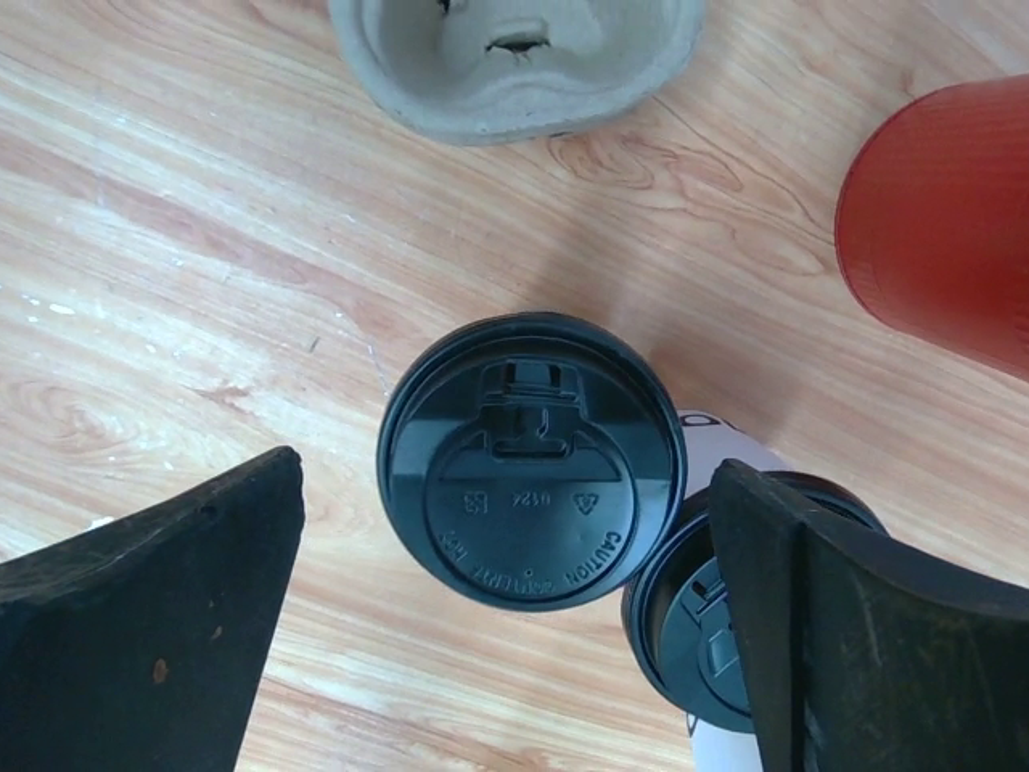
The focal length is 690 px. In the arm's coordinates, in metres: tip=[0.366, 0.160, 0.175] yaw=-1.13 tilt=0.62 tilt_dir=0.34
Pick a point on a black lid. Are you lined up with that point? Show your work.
Black lid: at (531, 443)
Spot straight below the gripper: (501, 415)
Offset right in the image ~ 0.008 m
Offset up in the image ~ -0.009 m
Image right, in the arm's axes = (cos(yaw), sin(yaw)) = (cos(-1.13), sin(-1.13)) = (0.427, -0.904)
Image up, in the arm's axes = (-sin(yaw), cos(yaw)) = (0.904, 0.427)
Move = offset right * image right + offset up * image up = 0.008 * (0.427, -0.904) + (-0.009) * (0.904, 0.427) = (-0.005, -0.011) m
New position = tip + move = (0.366, 0.160) + (-0.005, -0.011) = (0.361, 0.149) m
Length of the move = sqrt((-0.005)**2 + (-0.011)**2) = 0.012 m
Lined up (within 0.02 m)? 0.012 < 0.02, so yes
